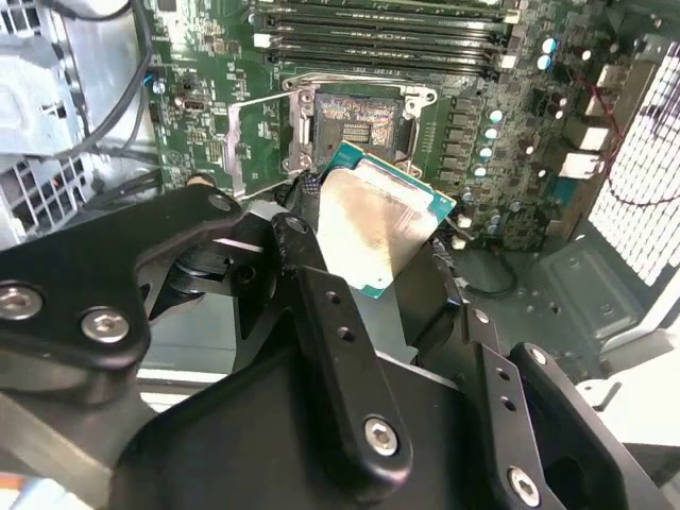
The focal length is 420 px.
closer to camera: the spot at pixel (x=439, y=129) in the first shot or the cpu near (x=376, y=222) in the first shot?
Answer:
the cpu near (x=376, y=222) in the first shot
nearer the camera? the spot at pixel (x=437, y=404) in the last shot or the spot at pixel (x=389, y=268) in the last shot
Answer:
the spot at pixel (x=437, y=404) in the last shot
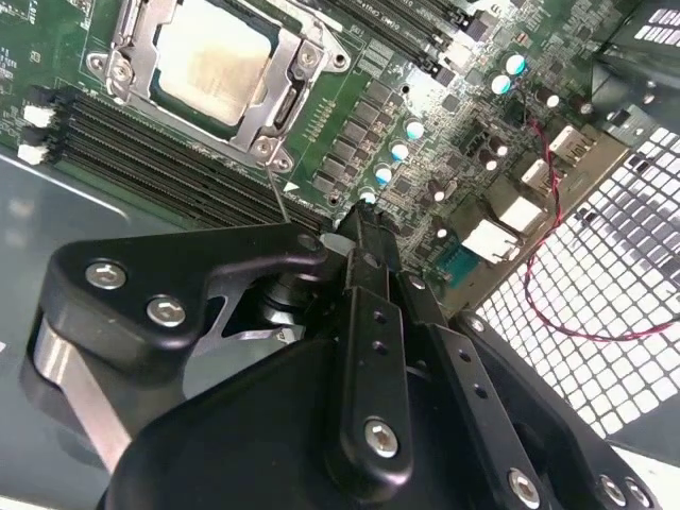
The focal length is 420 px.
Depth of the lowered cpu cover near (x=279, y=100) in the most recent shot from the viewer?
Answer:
18.9 cm
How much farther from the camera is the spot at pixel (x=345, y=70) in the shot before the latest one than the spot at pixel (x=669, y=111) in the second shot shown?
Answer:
11.2 cm
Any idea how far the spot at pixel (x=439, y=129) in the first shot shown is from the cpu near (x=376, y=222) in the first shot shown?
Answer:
17.6 cm
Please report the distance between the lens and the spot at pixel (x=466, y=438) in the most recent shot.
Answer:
7.2 cm
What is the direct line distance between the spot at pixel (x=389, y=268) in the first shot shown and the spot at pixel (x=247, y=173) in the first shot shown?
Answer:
19.2 cm
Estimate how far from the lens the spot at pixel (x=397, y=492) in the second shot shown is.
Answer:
6.2 cm
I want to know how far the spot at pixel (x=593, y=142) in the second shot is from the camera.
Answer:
18.6 cm
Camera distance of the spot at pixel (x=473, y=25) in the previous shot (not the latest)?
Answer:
25.2 cm
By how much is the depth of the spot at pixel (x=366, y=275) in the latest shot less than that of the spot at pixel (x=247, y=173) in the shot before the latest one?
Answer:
20.3 cm
